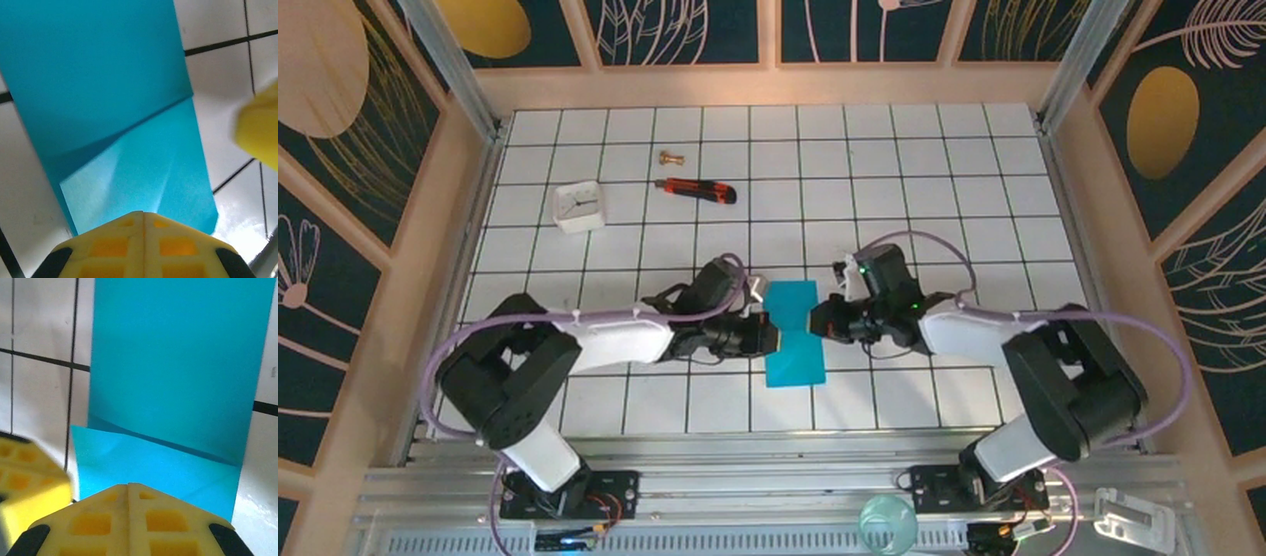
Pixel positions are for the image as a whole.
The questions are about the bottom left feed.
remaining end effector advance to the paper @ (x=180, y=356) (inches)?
1.8

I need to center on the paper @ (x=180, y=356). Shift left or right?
right

